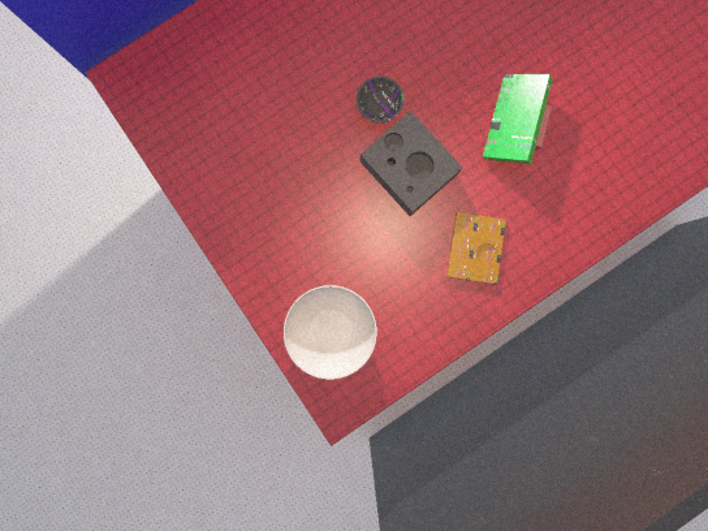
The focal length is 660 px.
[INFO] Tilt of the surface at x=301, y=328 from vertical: 50 deg
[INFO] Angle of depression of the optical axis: 86 deg
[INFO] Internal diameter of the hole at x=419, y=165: 5.2 cm
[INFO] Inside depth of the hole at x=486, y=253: 0.6 cm
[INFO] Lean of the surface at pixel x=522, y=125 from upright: 57 deg
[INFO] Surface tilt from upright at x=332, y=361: 50 deg
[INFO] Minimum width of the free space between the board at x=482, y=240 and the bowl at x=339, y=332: 15.7 cm
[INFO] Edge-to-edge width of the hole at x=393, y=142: 3.5 cm
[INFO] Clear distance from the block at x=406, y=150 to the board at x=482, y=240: 5.0 cm
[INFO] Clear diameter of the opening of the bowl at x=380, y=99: 7.9 cm
